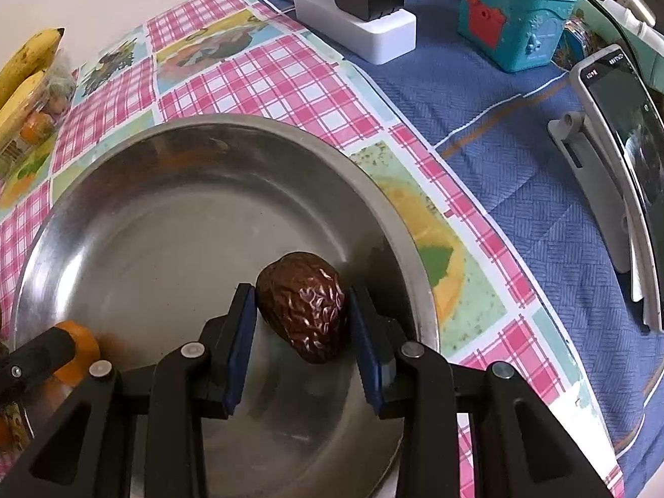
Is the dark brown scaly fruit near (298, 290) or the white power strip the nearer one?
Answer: the dark brown scaly fruit
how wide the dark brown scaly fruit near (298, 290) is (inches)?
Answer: 1.6 inches
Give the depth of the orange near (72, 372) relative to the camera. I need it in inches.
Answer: 4.5 inches
